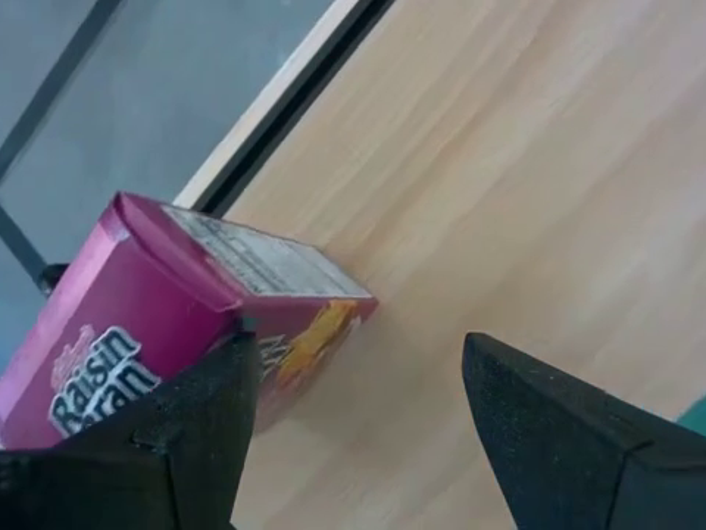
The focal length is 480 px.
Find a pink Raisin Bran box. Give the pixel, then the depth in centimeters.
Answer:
(124,346), 9.8 centimeters

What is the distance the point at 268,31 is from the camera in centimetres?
128.5

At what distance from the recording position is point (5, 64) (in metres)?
1.52

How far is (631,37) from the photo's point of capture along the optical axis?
7.66 inches

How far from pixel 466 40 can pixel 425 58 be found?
1.8 cm

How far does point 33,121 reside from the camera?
4.874 ft

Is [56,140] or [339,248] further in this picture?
[56,140]

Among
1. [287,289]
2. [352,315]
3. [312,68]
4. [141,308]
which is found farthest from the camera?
[312,68]

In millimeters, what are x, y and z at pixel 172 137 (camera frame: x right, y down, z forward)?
(-523, -369, 1348)

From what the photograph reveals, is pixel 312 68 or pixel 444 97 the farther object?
pixel 312 68

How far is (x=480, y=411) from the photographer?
98mm

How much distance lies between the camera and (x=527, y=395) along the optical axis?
8.1cm

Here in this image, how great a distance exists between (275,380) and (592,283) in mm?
131

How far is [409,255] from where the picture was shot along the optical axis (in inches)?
8.39

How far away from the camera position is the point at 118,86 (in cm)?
140.0

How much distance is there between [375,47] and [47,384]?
188mm

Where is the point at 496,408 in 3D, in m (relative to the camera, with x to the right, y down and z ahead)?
(0.027, 0.027, 0.091)

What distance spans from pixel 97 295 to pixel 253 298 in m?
0.03
